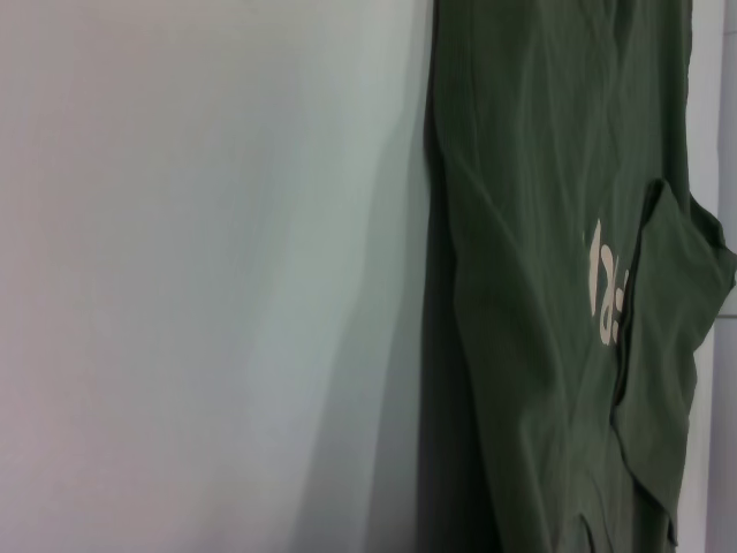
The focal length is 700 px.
Tell me how far into the scene the spot at pixel (236, 28) sits, measured from the camera. Reply in plain English.
0.126 metres, roughly.

Does the spot at pixel (162, 210) appear deeper in the image than the spot at pixel (439, 326)? Write 1 for yes and 0 for no.
0

How far is it from the spot at pixel (442, 209) over to the spot at pixel (215, 532)? Reply in plain English.
Best guess: 0.110 metres.

Which one is closer up, the spot at pixel (215, 532) or the spot at pixel (640, 521)? Reply in plain English.
Going with the spot at pixel (215, 532).

